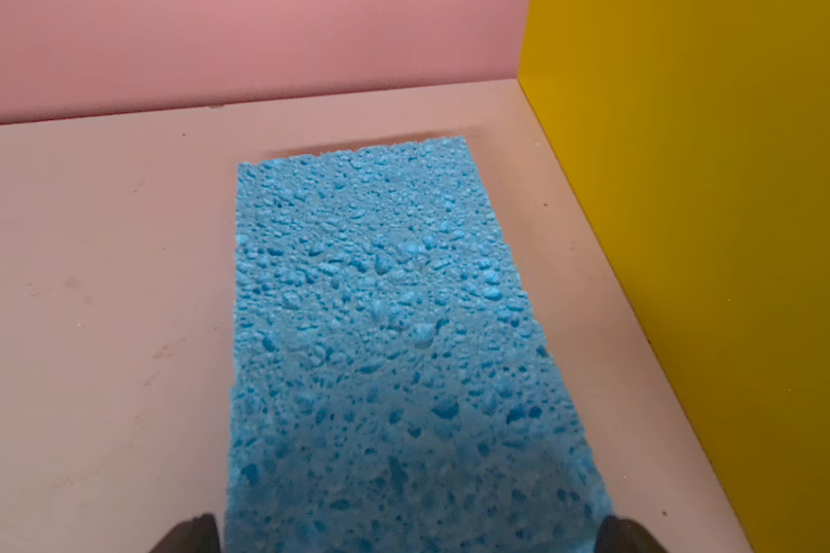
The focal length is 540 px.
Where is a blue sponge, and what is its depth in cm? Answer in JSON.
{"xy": [410, 466], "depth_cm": 11.1}
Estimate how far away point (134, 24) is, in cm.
40.5
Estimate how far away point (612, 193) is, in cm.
16.2
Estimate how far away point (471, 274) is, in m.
0.144
